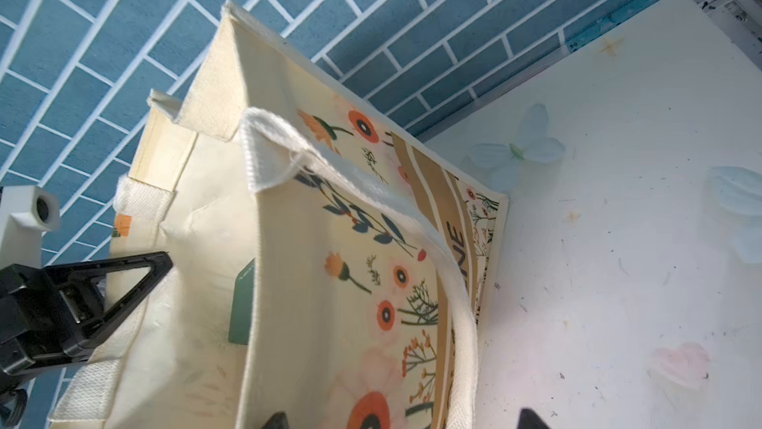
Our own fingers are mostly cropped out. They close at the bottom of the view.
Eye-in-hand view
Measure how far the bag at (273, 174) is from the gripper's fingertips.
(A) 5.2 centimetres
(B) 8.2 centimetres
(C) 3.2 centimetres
(B)
